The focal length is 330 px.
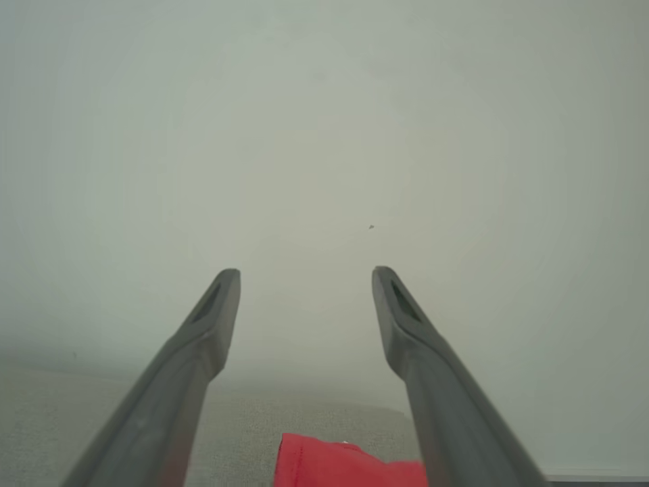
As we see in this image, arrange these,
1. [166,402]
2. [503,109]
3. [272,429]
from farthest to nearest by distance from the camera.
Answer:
[503,109] > [272,429] > [166,402]

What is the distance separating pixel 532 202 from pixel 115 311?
607mm

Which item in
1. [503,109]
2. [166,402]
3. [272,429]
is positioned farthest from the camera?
[503,109]

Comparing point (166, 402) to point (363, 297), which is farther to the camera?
point (363, 297)

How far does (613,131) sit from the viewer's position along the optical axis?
431 millimetres

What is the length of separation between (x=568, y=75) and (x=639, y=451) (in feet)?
2.373

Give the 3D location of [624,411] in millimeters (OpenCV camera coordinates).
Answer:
(549, 306, 569)

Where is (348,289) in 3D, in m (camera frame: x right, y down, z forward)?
(0.035, 0.066, 0.478)

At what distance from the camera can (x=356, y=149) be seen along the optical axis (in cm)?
42.2

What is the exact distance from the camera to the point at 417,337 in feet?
0.261

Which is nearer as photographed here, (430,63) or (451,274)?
(430,63)

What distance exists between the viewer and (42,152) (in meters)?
0.402

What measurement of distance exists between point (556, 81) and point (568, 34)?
51 millimetres

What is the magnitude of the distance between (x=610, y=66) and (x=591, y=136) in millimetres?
81

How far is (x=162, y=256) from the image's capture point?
450 mm

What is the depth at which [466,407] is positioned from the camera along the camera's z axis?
2.46 inches

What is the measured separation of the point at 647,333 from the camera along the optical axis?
0.524m

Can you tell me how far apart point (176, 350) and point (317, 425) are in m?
0.353

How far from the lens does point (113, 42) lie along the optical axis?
1.225 ft

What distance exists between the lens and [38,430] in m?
0.285

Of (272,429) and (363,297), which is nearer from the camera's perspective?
(272,429)

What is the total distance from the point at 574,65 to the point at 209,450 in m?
0.595

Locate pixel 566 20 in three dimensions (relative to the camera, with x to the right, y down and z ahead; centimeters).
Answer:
(28.1, -25.9, 39.3)
